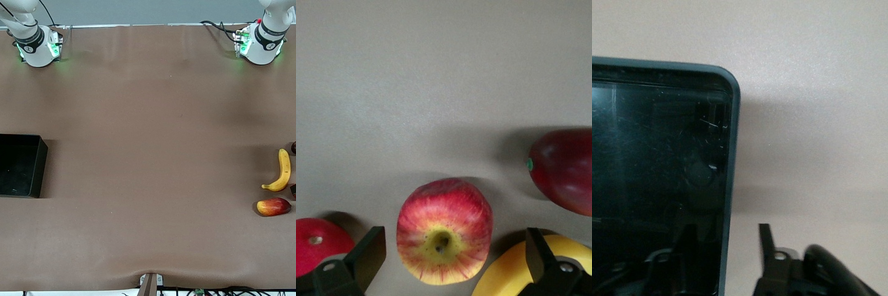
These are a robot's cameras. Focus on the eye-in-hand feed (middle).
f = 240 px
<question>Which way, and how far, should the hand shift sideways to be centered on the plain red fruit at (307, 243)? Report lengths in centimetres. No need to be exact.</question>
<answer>left 11 cm</answer>
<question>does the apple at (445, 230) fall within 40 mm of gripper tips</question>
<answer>yes</answer>
